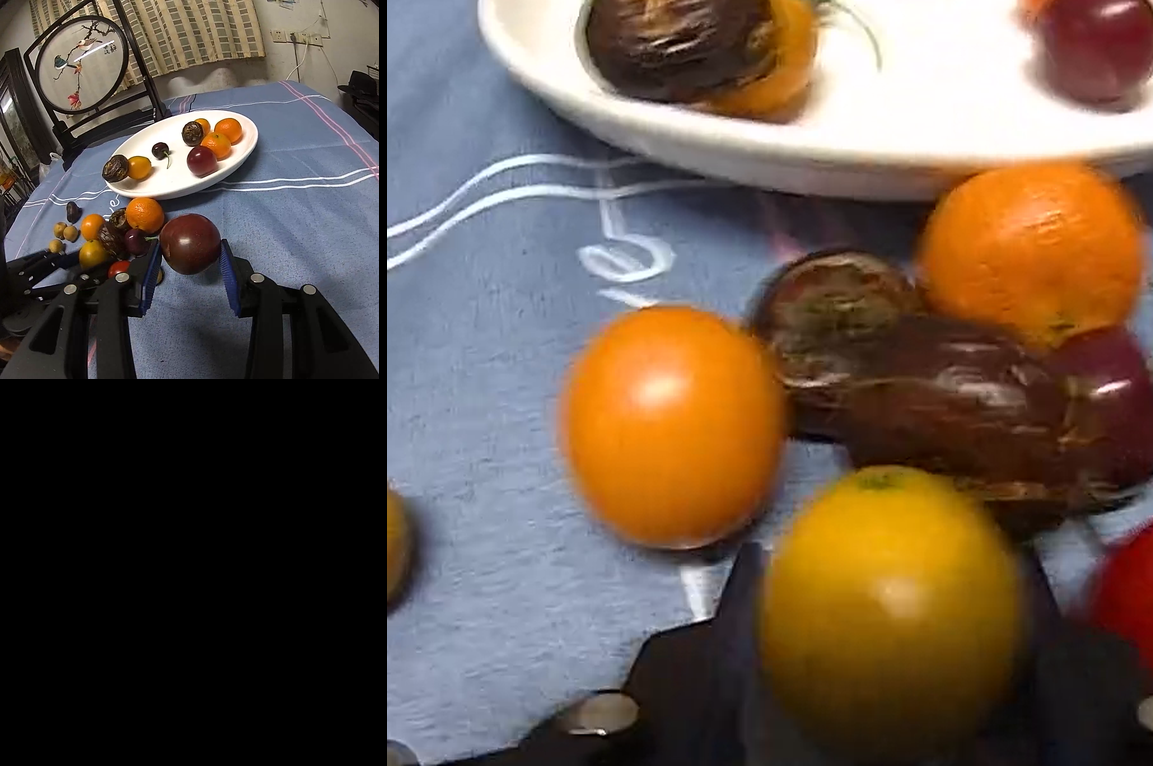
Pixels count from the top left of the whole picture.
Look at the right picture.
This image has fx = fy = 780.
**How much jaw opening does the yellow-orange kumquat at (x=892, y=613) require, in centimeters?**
3.5 centimeters

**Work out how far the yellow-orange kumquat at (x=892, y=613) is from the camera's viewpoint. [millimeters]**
89 millimeters

